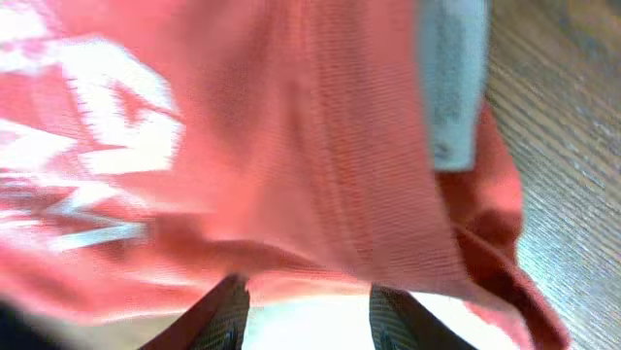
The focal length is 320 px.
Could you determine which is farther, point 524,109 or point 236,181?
point 236,181

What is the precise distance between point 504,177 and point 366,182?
0.048m

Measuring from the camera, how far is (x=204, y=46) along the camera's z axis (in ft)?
0.366

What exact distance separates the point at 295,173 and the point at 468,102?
2.43 inches

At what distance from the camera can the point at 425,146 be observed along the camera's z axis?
10.0 cm

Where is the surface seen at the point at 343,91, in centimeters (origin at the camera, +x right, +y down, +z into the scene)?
(1.1, -2.6, 9.9)

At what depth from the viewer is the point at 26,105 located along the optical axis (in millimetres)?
146

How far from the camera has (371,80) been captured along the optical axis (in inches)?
3.81

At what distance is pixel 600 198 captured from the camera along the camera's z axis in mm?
104

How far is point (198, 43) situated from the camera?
112 mm

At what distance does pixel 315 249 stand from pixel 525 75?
9.0 cm

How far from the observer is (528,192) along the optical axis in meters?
0.109

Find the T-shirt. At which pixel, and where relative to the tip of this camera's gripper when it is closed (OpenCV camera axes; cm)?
(292,146), offset (-0.5, -4.4, 1.6)

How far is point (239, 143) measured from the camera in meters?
0.120

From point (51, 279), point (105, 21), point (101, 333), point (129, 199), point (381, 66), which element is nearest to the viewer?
point (381, 66)

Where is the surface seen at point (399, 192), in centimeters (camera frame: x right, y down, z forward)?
(3.0, 0.6, 10.3)

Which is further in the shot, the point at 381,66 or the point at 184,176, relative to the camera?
the point at 184,176

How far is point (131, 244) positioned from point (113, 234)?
0.041 ft
